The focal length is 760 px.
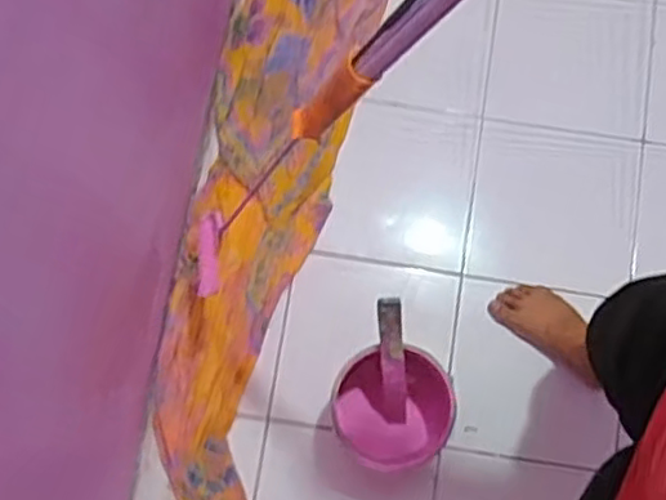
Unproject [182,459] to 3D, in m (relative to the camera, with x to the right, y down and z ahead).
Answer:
(-0.249, 0.346, 1.266)

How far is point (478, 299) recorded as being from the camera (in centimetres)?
131.5

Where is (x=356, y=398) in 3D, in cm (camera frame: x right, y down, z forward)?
(4.0, 25.3, 129.6)

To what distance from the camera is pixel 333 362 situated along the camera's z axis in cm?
129.3

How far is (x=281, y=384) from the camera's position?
1.29 meters

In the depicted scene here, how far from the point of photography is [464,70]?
136.5 centimetres

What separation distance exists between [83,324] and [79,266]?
9.8 cm

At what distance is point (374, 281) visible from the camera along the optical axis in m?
1.33

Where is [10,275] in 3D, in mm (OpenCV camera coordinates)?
(-508, 40, 1221)

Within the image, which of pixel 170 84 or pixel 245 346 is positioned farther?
pixel 170 84

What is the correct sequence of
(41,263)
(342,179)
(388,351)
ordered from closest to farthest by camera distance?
(388,351) → (41,263) → (342,179)

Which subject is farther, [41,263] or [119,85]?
[119,85]

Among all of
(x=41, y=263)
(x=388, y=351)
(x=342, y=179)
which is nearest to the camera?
(x=388, y=351)

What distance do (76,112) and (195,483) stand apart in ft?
2.25

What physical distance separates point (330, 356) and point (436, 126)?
0.47 m

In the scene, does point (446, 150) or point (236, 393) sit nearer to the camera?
point (236, 393)

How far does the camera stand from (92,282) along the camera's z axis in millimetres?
1283

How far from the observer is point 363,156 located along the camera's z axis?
4.533ft

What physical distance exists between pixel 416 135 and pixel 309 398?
517mm

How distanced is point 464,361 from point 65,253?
0.69 metres

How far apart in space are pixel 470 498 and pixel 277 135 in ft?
2.31

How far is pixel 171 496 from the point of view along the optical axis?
1254mm

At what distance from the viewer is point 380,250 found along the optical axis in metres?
1.36
